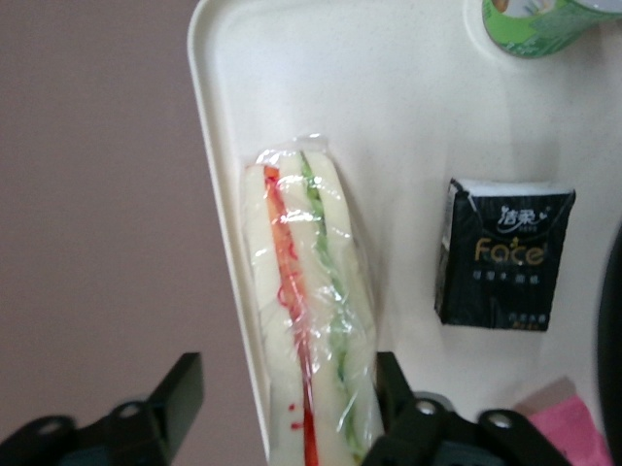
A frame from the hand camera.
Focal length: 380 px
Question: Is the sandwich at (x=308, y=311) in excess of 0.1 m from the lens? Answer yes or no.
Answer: yes

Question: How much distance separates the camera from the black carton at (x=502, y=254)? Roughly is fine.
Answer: Estimated at 0.18 m.

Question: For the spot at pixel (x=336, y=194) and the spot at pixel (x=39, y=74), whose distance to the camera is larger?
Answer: Farther: the spot at pixel (x=39, y=74)

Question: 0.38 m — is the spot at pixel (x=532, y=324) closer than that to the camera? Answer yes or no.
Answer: yes

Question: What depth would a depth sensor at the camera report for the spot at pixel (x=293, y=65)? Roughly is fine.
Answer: About 0.19 m from the camera.

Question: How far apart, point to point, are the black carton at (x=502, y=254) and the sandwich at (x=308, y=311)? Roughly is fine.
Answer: It comes to 0.10 m.

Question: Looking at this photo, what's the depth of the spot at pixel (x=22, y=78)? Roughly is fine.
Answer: Somewhere near 0.22 m.

